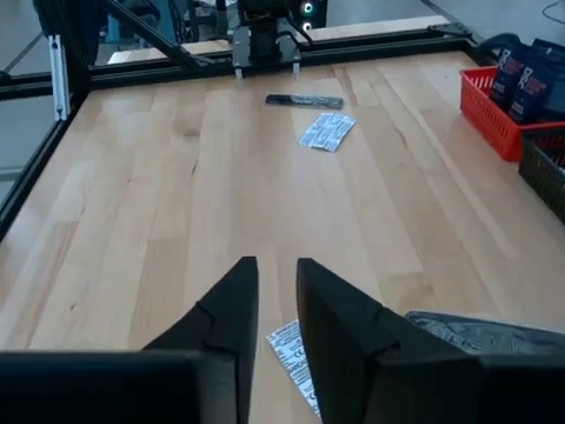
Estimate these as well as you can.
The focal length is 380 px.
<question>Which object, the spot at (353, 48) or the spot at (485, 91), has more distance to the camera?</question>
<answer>The spot at (353, 48).</answer>
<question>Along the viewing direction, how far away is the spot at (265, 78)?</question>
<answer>Somewhere near 0.700 m.</answer>
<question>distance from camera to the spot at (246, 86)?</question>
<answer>I'd say 0.681 m.</answer>
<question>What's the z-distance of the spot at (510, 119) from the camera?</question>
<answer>Close to 0.463 m.</answer>
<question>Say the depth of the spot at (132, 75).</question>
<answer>Roughly 0.708 m.</answer>
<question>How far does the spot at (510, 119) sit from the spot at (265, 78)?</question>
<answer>approx 0.401 m</answer>
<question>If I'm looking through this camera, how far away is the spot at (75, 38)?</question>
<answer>It's 0.659 m away.</answer>
